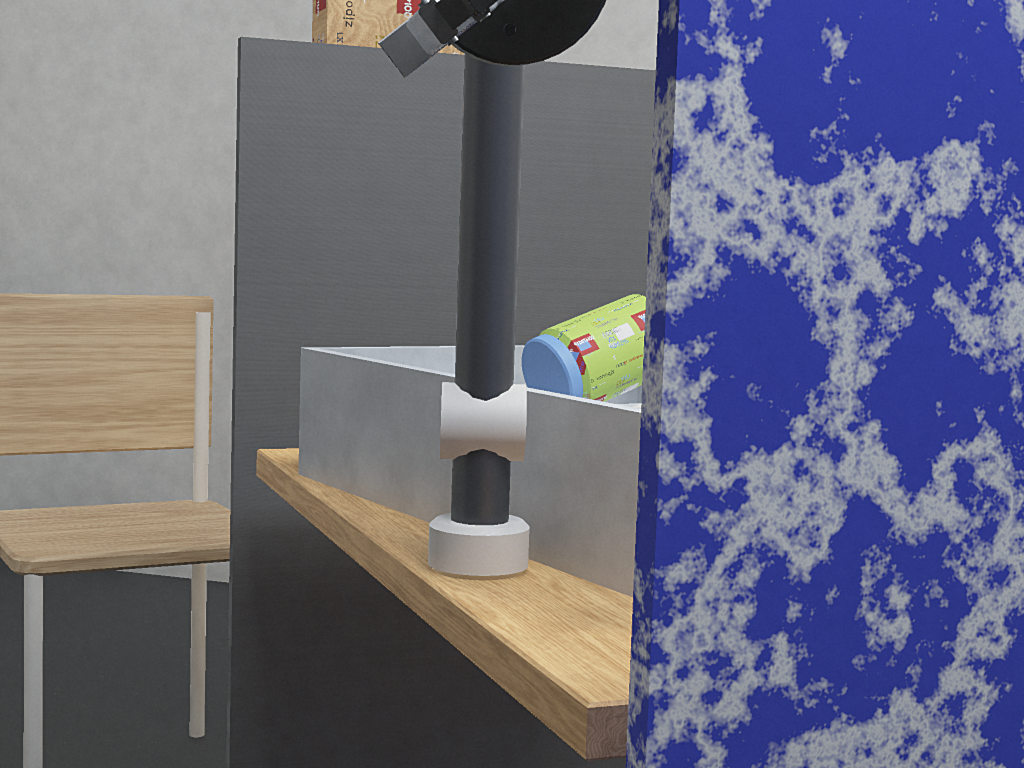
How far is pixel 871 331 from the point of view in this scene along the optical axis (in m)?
0.655

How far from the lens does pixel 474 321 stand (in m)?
0.974

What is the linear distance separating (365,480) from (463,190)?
0.370 meters

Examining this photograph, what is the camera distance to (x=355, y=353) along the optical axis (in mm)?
1389

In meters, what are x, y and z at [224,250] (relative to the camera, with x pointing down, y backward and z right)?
(-0.365, -4.009, -0.786)

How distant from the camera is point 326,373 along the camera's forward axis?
1.326 meters

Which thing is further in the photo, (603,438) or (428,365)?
(428,365)

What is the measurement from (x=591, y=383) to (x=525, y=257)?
0.427m

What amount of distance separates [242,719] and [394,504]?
1.784 feet

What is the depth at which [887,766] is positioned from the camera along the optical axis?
2.240 feet

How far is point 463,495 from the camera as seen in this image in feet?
3.236

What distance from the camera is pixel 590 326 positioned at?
1.325 meters

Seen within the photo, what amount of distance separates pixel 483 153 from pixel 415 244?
69.7cm

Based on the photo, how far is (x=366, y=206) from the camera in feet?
5.354

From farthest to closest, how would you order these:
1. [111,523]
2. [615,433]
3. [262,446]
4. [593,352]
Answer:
[111,523], [262,446], [593,352], [615,433]

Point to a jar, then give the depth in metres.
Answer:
(590,352), 1.307 metres

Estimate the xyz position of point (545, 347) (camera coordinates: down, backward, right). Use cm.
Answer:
(-3.3, -130.9, 3.0)

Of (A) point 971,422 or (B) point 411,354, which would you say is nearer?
(A) point 971,422
